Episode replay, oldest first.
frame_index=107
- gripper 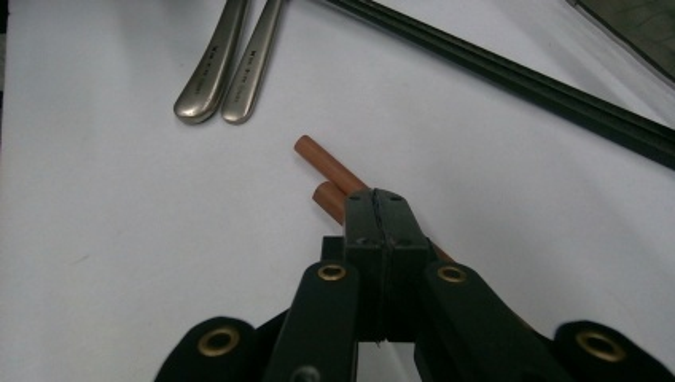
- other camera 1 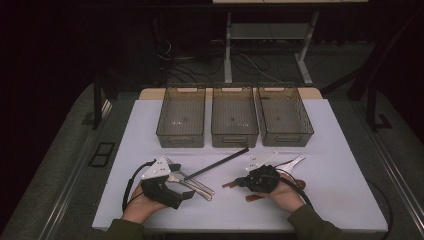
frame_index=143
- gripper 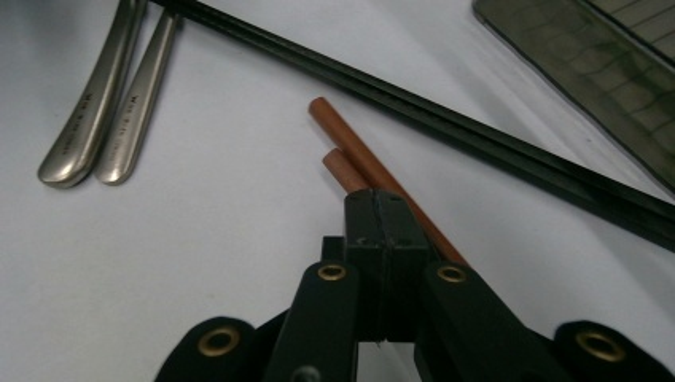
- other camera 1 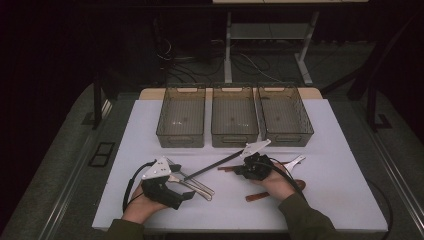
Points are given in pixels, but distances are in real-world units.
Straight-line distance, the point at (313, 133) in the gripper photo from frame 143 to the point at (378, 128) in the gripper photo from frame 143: 1 in.
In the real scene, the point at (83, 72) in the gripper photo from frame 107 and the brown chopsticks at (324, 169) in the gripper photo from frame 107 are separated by 5 in, point to point.
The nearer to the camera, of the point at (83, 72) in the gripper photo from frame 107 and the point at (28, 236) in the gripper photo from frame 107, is the point at (28, 236) in the gripper photo from frame 107.
